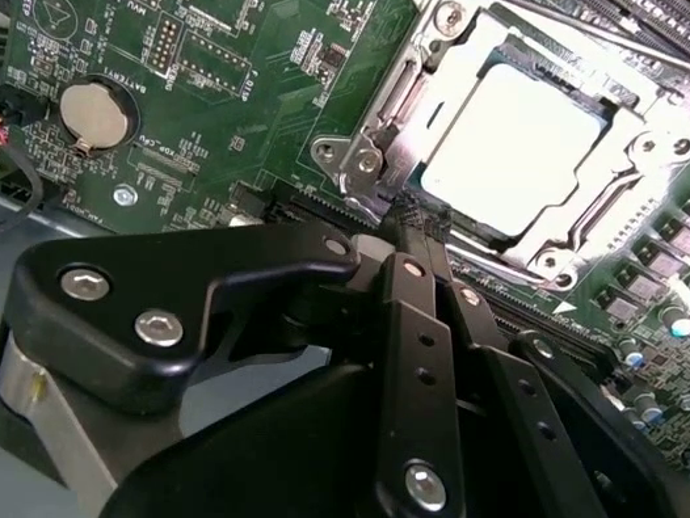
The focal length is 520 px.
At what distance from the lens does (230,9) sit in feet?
0.48

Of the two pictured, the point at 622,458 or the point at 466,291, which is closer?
the point at 622,458

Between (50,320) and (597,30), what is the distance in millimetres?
146

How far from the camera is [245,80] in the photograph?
0.511 feet

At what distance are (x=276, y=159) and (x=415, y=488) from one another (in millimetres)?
125

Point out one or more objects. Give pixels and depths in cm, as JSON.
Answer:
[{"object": "cpu cover", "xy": [568, 265], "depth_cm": 17.6}, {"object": "coin battery", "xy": [93, 113], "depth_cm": 15.8}]

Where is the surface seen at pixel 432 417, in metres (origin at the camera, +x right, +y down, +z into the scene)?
(0.012, 0.023, 0.073)

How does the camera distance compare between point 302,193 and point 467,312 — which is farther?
point 302,193

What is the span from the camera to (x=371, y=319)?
0.343 ft

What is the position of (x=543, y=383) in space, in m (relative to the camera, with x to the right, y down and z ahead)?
(0.037, 0.023, 0.095)

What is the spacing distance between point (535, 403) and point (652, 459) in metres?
0.03

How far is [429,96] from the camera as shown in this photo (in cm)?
14.7

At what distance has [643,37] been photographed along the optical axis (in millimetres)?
139

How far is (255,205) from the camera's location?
0.16m

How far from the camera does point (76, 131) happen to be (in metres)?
0.16

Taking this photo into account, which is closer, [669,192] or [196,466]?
[196,466]

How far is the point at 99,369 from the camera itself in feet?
0.23
